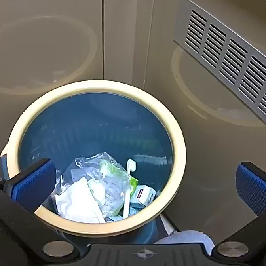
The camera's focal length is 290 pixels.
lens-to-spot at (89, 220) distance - 56.8 cm
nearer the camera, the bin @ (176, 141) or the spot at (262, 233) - the spot at (262, 233)
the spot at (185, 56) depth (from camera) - 44.4 cm
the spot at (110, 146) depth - 64.5 cm
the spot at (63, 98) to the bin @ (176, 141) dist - 21.8 cm
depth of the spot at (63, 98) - 52.7 cm
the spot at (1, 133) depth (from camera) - 52.5 cm
